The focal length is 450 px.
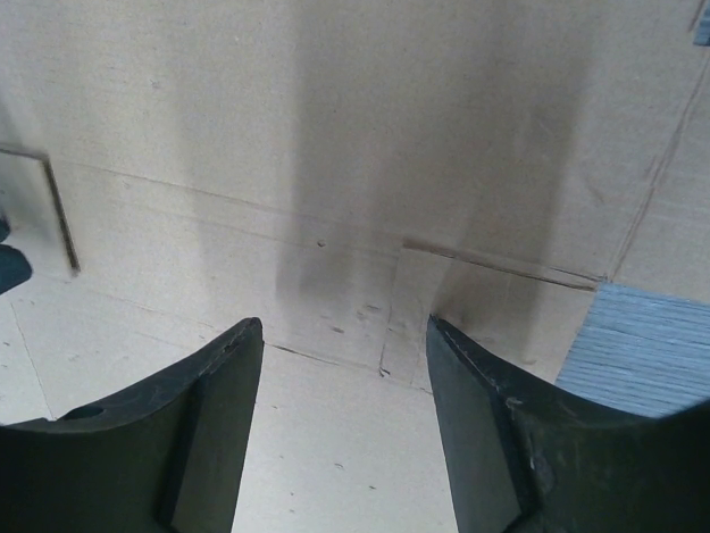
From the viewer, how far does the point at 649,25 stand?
99 mm

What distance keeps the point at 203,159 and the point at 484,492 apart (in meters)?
0.127

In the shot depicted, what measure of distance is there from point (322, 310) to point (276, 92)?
2.96 inches

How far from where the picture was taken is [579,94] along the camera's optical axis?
0.109 m

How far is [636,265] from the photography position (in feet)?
0.402

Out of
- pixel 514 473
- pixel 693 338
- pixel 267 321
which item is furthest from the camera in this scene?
pixel 267 321

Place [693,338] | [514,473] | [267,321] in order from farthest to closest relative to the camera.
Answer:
[267,321], [693,338], [514,473]

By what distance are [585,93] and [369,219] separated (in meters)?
0.066

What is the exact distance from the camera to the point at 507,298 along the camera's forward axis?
0.455ft

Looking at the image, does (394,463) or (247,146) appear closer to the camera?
(247,146)

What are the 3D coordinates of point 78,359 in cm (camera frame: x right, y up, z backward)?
(-14.5, -4.9, -22.9)

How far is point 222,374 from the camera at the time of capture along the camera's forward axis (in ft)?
0.338

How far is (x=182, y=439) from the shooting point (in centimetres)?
8.0

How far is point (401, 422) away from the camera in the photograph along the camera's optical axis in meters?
0.177

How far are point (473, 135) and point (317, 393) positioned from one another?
119mm

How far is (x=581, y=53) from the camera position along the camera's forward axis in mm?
105

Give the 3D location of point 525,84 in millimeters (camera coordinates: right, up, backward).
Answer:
(42, 45, -111)

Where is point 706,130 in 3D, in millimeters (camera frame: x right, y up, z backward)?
(81, 32, -104)

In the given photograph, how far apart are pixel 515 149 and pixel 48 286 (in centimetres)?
21.3

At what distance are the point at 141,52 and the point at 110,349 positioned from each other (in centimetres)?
14.3

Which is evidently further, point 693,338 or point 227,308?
point 227,308

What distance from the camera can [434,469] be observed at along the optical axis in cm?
18.3

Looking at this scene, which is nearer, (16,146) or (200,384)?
(200,384)
